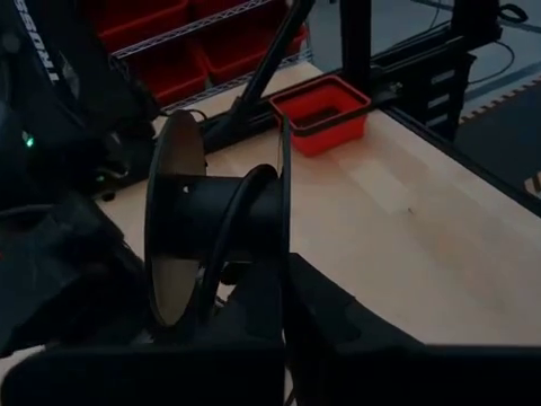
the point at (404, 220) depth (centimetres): 40.6
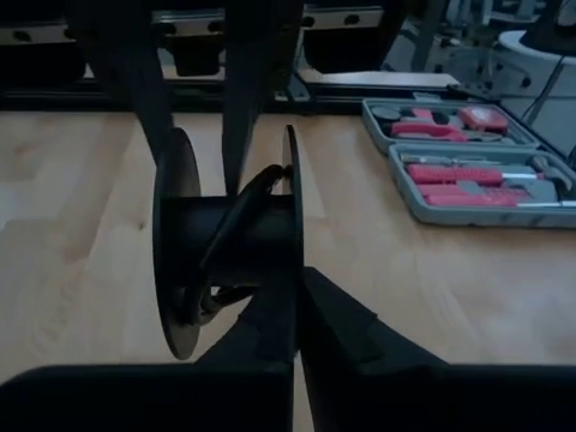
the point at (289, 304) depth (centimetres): 8.0
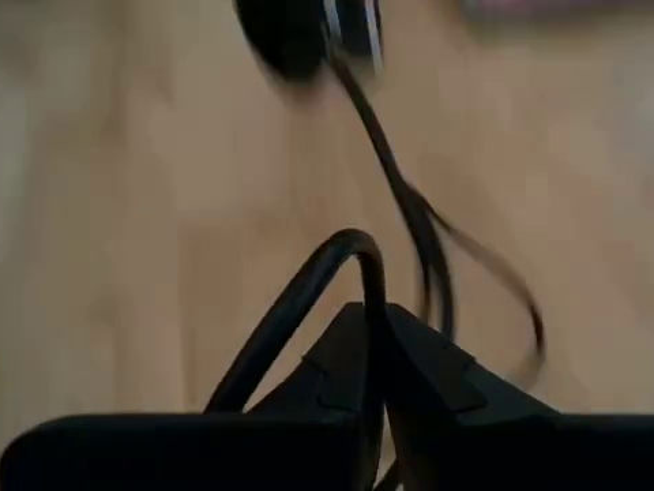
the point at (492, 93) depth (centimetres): 33.7
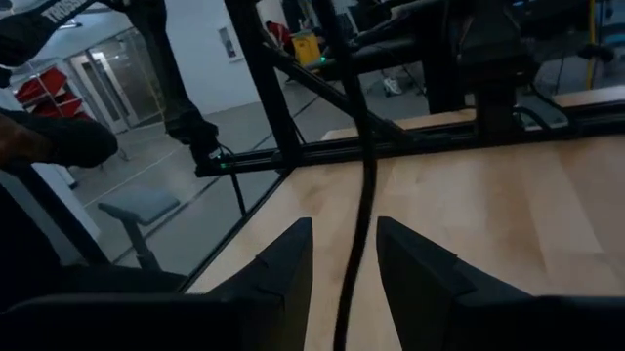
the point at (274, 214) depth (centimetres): 48.9
